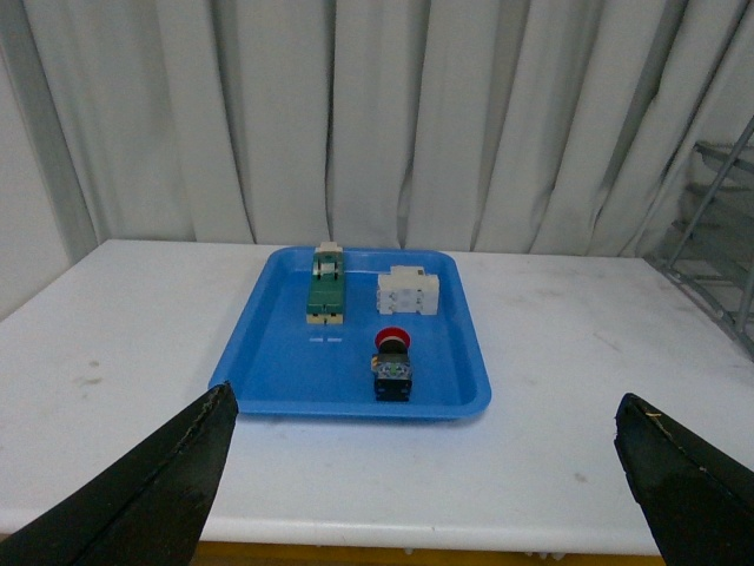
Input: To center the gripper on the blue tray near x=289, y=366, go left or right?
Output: left
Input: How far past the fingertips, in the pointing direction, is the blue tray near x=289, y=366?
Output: 32.2 cm
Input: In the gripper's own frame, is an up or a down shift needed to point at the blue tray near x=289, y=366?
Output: down
